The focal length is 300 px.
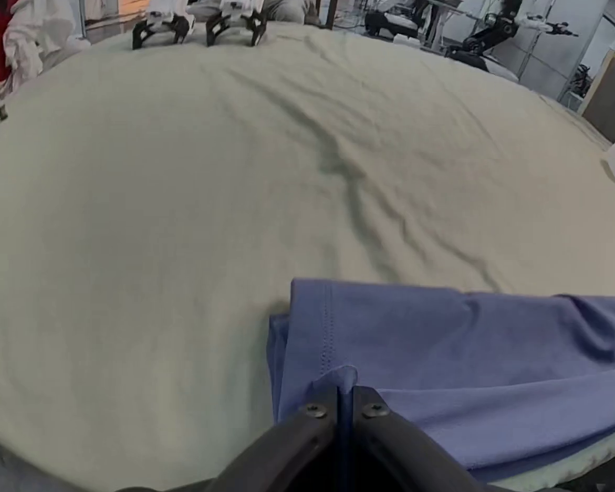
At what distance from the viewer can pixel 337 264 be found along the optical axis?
0.204 metres

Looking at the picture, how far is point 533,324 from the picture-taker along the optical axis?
5.98 inches

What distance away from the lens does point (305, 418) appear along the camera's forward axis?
0.261 ft

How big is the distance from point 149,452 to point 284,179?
22.6 centimetres

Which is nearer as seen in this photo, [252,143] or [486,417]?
[486,417]

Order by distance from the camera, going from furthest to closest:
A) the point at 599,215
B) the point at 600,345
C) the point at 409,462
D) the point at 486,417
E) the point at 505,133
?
1. the point at 505,133
2. the point at 599,215
3. the point at 600,345
4. the point at 486,417
5. the point at 409,462

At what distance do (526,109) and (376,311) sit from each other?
838mm

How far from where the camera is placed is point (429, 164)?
1.013 feet

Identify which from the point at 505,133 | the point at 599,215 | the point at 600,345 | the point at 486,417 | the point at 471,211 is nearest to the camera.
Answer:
the point at 486,417

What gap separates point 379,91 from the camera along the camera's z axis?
1.464ft

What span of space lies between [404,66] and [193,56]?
473mm

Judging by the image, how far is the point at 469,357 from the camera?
0.137 m

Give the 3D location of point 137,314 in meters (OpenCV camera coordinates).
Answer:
(-0.107, 0.041, 0.164)

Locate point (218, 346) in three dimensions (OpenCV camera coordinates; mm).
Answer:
(-52, 56, 159)

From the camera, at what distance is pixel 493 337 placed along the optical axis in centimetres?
14.5

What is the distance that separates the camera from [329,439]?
76 mm

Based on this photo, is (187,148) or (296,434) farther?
(187,148)

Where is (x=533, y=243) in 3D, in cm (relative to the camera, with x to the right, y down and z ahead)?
(23.2, -0.5, 24.7)

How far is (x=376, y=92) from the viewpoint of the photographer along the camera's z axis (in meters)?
0.442

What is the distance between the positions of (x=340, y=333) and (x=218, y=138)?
0.811ft

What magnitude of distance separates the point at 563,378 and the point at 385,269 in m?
0.147

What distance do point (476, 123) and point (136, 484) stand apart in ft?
1.980

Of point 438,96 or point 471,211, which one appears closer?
point 471,211
